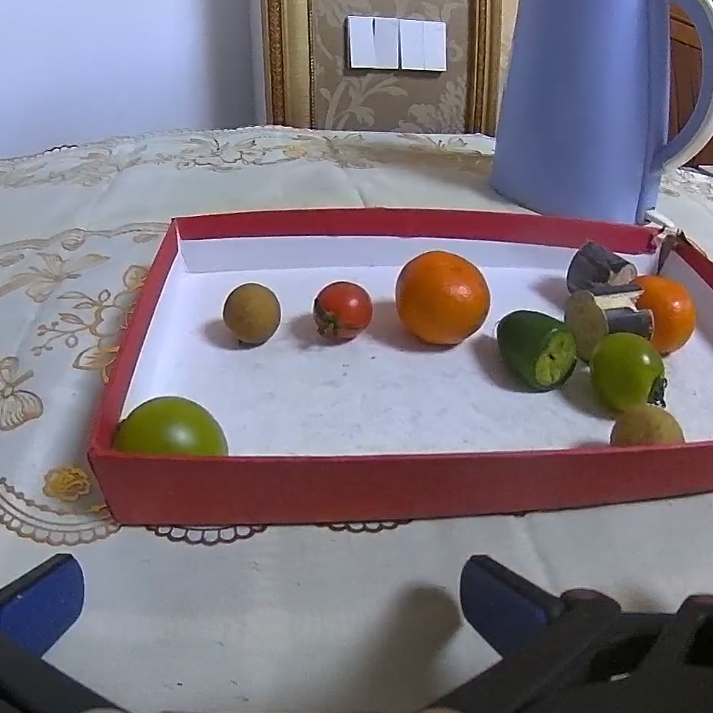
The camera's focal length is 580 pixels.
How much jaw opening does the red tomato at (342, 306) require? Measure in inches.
Around 1.0 in

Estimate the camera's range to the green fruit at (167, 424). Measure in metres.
Around 0.174 m

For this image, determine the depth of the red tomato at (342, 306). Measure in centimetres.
Around 24.3 cm

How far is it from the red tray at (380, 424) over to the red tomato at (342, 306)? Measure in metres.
Around 0.058 m

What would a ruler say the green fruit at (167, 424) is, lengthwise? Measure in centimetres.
Around 3.2 cm

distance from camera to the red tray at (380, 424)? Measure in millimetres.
Around 216 mm

